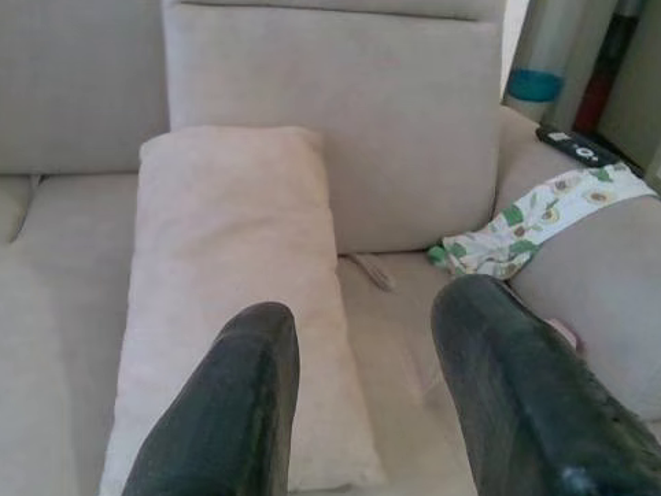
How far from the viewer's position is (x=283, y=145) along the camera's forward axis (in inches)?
32.46

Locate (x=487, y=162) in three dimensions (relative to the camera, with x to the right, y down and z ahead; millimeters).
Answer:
(278, -152, 1007)

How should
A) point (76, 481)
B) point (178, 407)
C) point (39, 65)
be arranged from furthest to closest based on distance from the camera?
point (39, 65)
point (76, 481)
point (178, 407)

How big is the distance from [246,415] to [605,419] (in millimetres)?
40

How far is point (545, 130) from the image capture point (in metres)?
1.088

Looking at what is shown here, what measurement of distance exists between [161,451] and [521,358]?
45 mm

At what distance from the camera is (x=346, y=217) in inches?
37.51

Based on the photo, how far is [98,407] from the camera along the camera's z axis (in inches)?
25.48

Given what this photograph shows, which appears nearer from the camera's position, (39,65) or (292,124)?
(292,124)

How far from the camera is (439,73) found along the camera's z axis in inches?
37.17

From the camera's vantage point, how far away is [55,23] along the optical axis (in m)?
1.049

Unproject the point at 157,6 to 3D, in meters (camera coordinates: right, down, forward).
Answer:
(-0.338, -0.471, 1.089)

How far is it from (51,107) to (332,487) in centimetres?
92.5

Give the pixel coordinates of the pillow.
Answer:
[233,273]

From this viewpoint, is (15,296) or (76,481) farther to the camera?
(15,296)

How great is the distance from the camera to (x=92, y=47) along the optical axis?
1080 millimetres

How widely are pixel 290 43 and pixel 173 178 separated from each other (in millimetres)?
289

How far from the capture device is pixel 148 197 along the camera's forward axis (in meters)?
0.771
